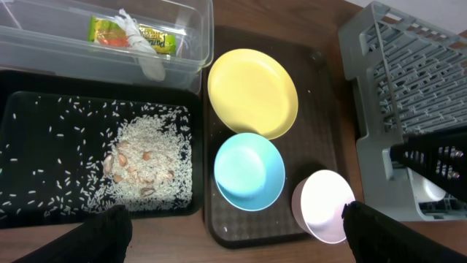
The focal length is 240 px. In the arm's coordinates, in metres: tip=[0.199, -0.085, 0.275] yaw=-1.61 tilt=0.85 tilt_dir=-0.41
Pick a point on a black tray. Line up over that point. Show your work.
Black tray: pixel (36, 149)
Going straight down, the gripper lands at: (158, 211)
Gap right in the picture: about -0.163 m
Gap up in the picture: about 0.076 m
Picture right, in the arm's axes = (cos(yaw), sin(yaw)) = (cos(-1.61), sin(-1.61)) = (-0.039, -0.999)
Picture up, in the arm's axes = (-sin(yaw), cos(yaw)) = (0.999, -0.039)
Move = gap right * picture right + gap up * picture up = -0.163 * (-0.039, -0.999) + 0.076 * (0.999, -0.039) = (0.082, 0.160) m
Target = tip + move = (0.199, -0.085) + (0.082, 0.160) = (0.281, 0.075) m
Distance to move = sqrt(0.082^2 + 0.160^2) = 0.180 m
Lined up before the move (within 0.02 m)? 0.180 >= 0.02, so no
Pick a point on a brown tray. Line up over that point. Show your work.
Brown tray: pixel (241, 229)
Going straight down, the gripper lands at: (158, 211)
Gap right in the picture: about 0.129 m
Gap up in the picture: about -0.026 m
Picture right, in the arm's axes = (cos(yaw), sin(yaw)) = (cos(-1.61), sin(-1.61)) = (-0.039, -0.999)
Picture up, in the arm's axes = (-sin(yaw), cos(yaw)) = (0.999, -0.039)
Move = gap right * picture right + gap up * picture up = 0.129 * (-0.039, -0.999) + (-0.026) * (0.999, -0.039) = (-0.031, -0.128) m
Target = tip + move = (0.199, -0.085) + (-0.031, -0.128) = (0.168, -0.213) m
Distance to move = sqrt((-0.031)^2 + (-0.128)^2) = 0.132 m
Lined up before the move (within 0.02 m)? 0.132 >= 0.02, so no
